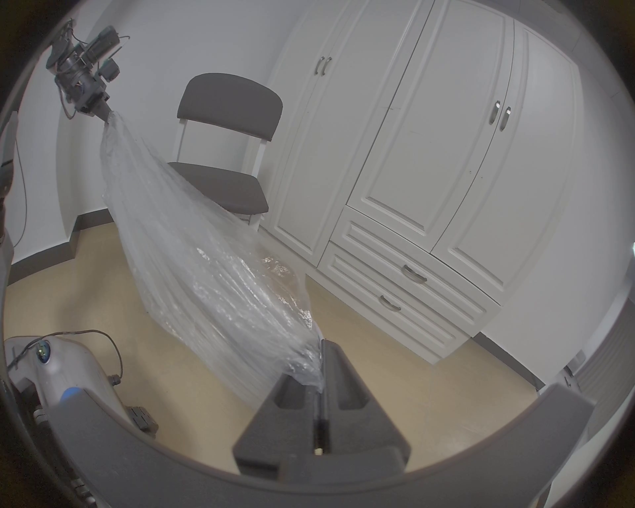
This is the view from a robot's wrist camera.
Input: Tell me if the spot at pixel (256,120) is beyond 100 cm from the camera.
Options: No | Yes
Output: No
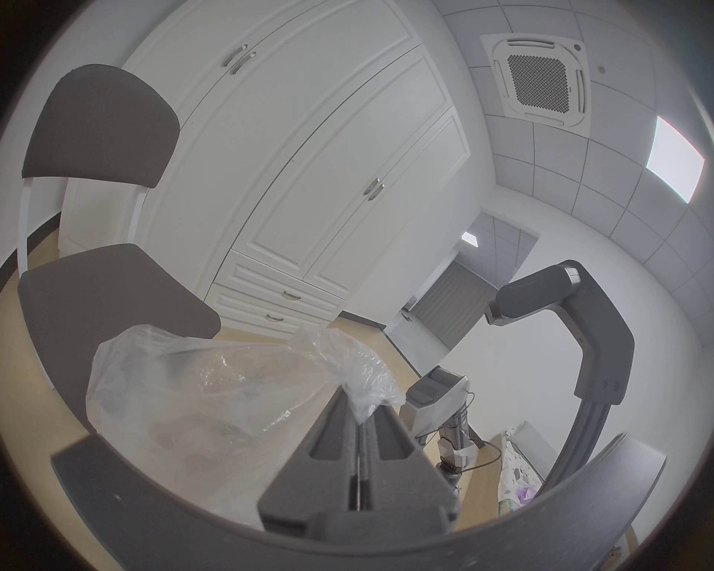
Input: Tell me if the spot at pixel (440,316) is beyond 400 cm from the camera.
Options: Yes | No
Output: Yes
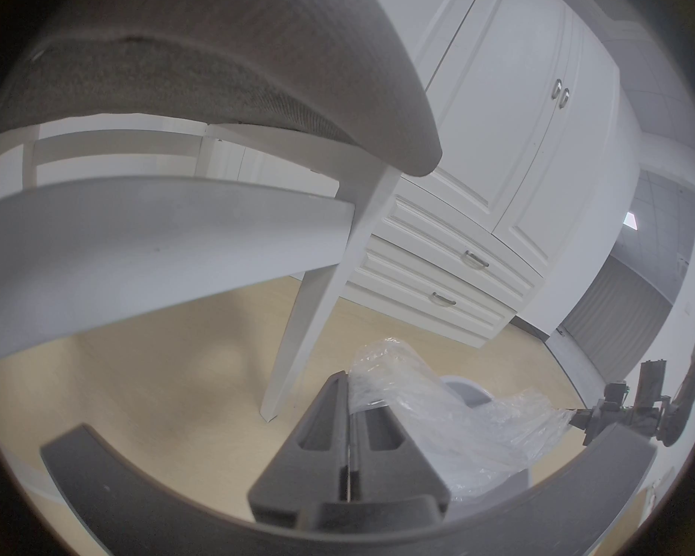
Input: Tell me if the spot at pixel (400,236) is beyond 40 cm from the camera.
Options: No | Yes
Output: Yes
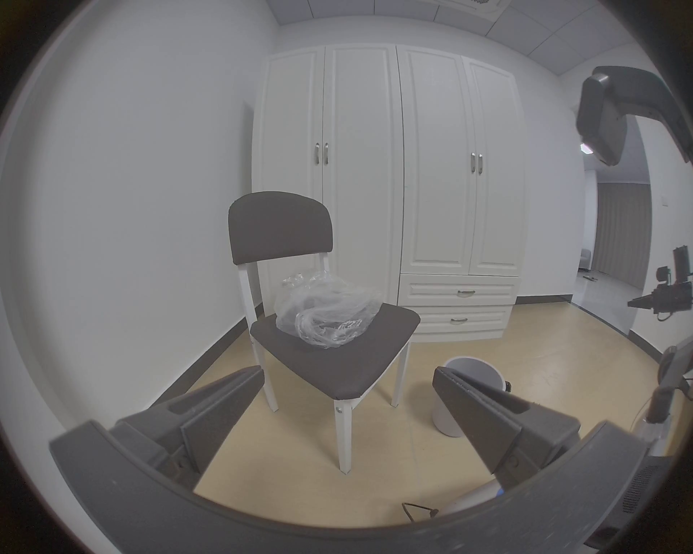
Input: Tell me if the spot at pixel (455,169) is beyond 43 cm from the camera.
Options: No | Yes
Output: Yes
